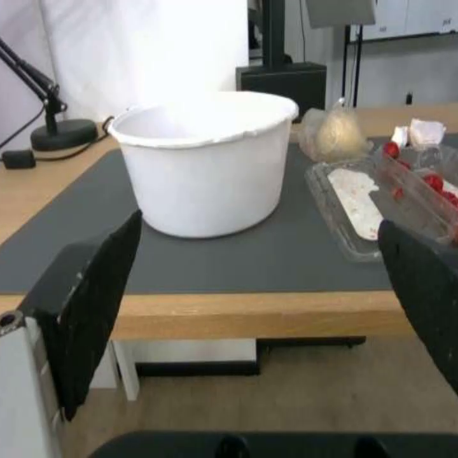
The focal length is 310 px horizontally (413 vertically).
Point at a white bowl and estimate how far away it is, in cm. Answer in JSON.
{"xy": [204, 154], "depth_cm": 29.7}
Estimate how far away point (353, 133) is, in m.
0.486
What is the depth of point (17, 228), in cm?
39.4
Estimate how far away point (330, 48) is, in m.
2.656
